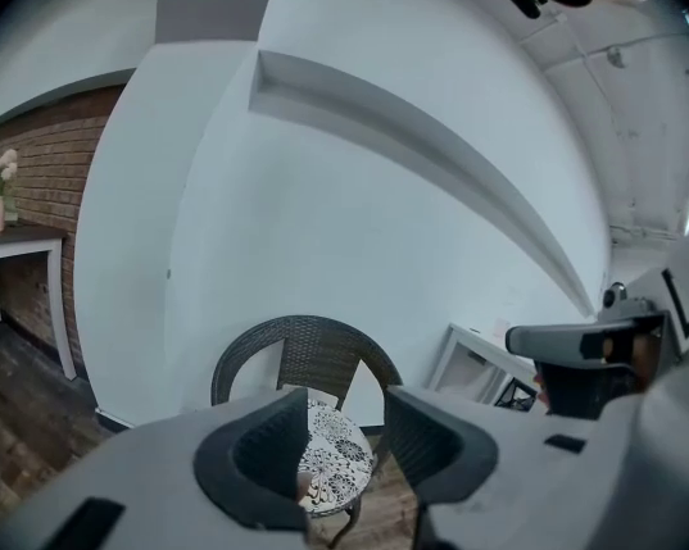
Input: So how far away from us is the spot at (302, 289) in this picture?
Output: 67 centimeters
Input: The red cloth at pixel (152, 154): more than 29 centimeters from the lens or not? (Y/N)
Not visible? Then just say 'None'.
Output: None
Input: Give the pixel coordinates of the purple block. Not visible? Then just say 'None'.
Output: None
Input: What distance separates the chair at pixel (303, 346) from the spot at (327, 114)? Not visible? Then just say 'None'.
Output: 85 centimeters
